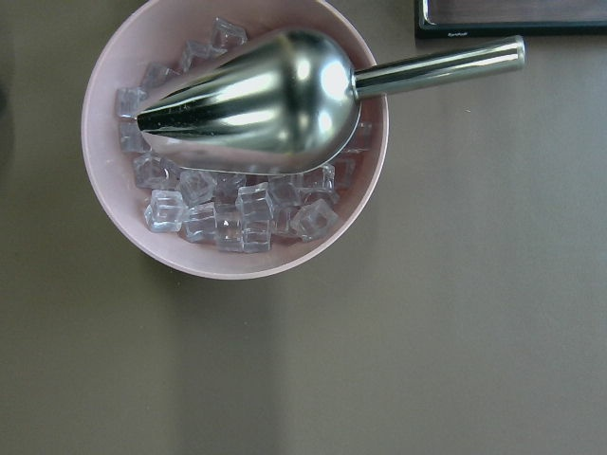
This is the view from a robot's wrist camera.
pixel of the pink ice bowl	x=237, y=255
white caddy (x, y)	not in view
